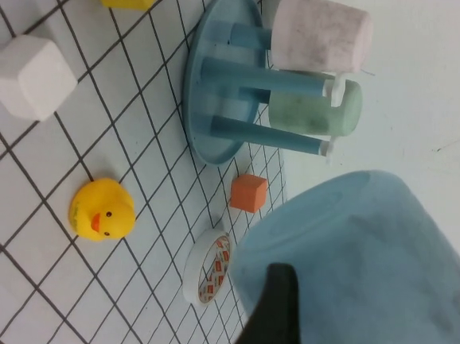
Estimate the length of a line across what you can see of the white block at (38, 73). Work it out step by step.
Real span ≈ 4.6 cm
Edge pixels: (38, 37), (38, 120)
Apparent span = 120 − 37 = 83 px
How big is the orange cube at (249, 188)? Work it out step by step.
Real span ≈ 4.9 cm
Edge pixels: (245, 210), (252, 175)
Apparent span = √((252 − 245)² + (210 − 175)²) = 36 px
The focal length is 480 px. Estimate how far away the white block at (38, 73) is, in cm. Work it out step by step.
Distance from the camera = focal length × real span ÷ apparent span = 480 × 4.6 ÷ 83 = 26.6 cm
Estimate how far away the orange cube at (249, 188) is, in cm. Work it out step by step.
Distance from the camera = focal length × real span ÷ apparent span = 480 × 4.9 ÷ 36 = 65.3 cm
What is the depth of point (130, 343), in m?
0.475
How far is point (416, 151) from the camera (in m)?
0.697
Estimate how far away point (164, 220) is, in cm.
48.2
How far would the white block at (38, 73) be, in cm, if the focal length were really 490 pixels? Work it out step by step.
Distance from the camera = focal length × real span ÷ apparent span = 490 × 4.6 ÷ 83 = 27.2 cm
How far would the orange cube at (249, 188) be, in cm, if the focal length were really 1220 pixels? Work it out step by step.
Distance from the camera = focal length × real span ÷ apparent span = 1220 × 4.9 ÷ 36 = 166.1 cm
